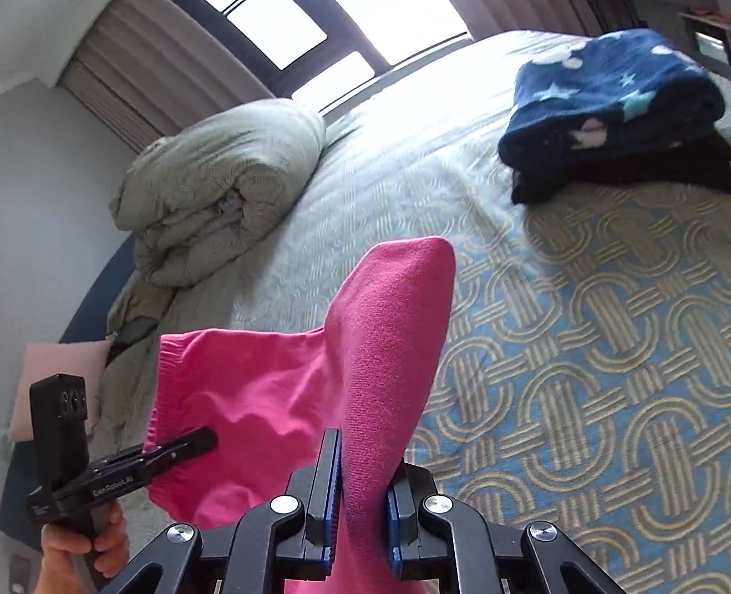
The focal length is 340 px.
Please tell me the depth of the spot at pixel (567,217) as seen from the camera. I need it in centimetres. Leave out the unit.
29.9
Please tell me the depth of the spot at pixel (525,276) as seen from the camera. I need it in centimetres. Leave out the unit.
28.9
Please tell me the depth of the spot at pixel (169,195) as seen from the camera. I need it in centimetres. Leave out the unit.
79.7
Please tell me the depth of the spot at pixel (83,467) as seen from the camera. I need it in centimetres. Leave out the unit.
18.0
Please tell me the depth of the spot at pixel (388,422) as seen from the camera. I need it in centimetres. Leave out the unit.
9.6
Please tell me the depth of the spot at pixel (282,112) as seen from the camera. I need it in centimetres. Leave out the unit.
94.6
